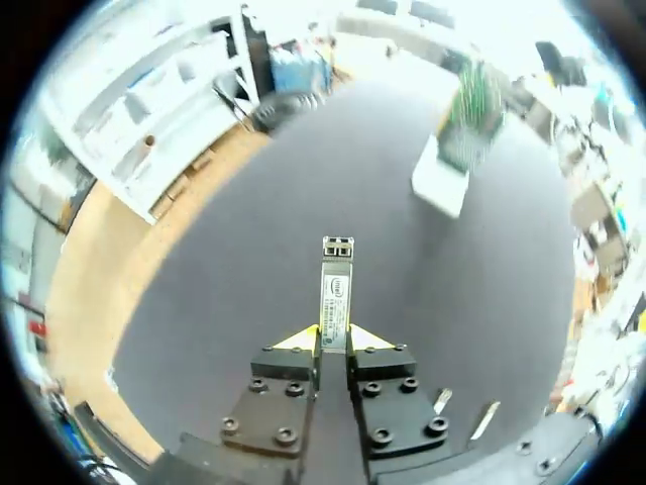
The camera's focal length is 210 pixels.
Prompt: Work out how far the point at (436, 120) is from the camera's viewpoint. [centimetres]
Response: That's 35.0 cm.

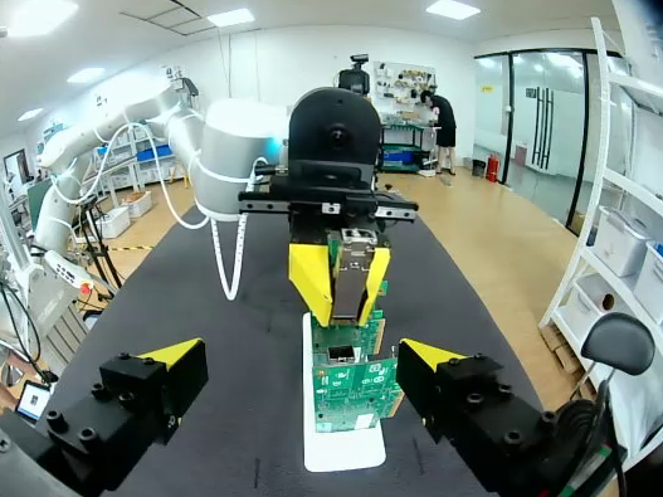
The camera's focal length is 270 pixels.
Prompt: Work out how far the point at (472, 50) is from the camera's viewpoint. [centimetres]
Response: That's 345.1 cm.

